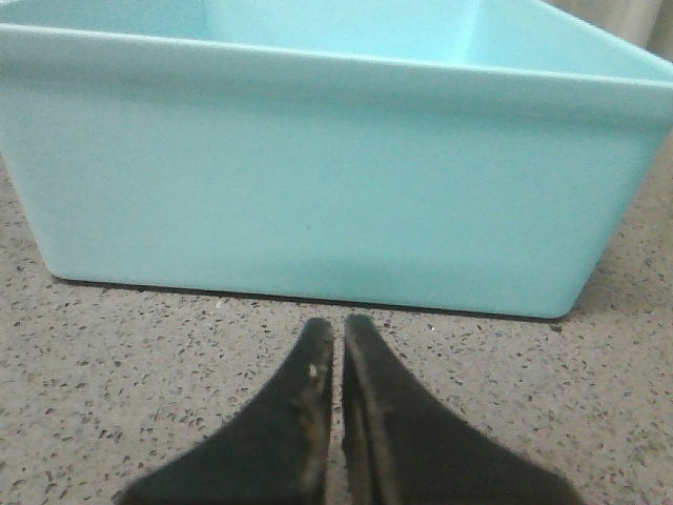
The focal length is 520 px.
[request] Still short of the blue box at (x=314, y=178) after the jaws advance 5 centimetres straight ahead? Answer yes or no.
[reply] yes
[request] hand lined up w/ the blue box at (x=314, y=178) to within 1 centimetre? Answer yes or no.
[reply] no
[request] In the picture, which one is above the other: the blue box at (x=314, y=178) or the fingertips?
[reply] the blue box at (x=314, y=178)
